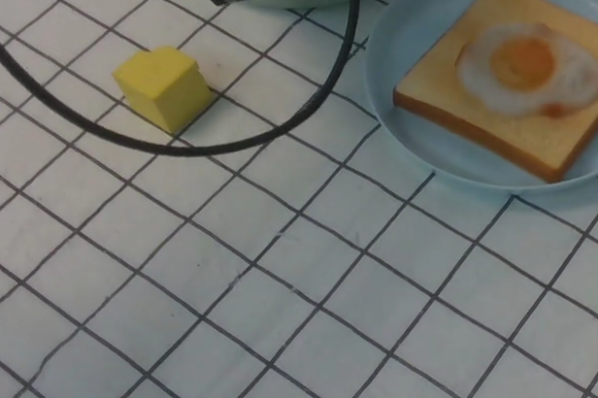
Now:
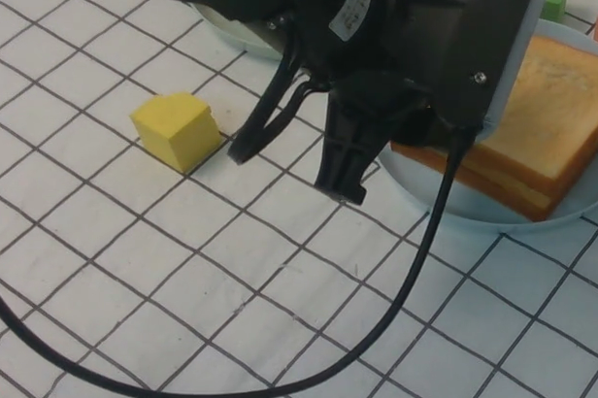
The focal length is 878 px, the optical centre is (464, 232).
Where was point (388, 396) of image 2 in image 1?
[393, 374]
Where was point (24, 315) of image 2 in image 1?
[9, 291]
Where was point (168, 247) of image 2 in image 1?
[158, 214]
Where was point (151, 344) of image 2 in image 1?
[143, 320]
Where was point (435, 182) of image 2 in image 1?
[442, 140]
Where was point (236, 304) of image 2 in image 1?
[231, 276]
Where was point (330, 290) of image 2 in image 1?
[330, 260]
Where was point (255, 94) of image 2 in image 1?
[248, 45]
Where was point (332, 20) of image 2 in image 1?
moved
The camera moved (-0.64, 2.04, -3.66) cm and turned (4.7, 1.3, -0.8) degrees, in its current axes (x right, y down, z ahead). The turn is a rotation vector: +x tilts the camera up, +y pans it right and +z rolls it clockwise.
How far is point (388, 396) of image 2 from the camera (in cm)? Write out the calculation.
In image 1: (393, 374)
Lens distortion: small
Corrected for the turn = (393, 374) rotated by (-4.7, -1.3, 0.8) degrees = (369, 448)
Shift in y = 448 - 396 = 52 px
Pixels from centre = 448 - 232 = 216 px
Depth = (focal length × move down - pixels from centre × move ahead) / shift = (878 × 2.04 - 216 × (-3.66)) / 52 = (1791.12 - (-790.56)) / 52 = 2581.68 / 52 = 49.6 cm
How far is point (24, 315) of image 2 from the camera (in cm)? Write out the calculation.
In image 1: (9, 291)
Lens distortion: small
Corrected for the turn = (9, 291) rotated by (-4.7, -1.3, 0.8) degrees = (-22, 358)
Shift in x = -22 - 24 = -46 px
Pixels from centre = -22 - 464 = -486 px
Depth = (focal length × move right - pixels from centre × move ahead) / shift = (878 × (-0.64) - (-486) × (-3.66)) / (-46) = (-561.92 - 1778.76) / (-46) = -2340.68 / (-46) = 50.9 cm
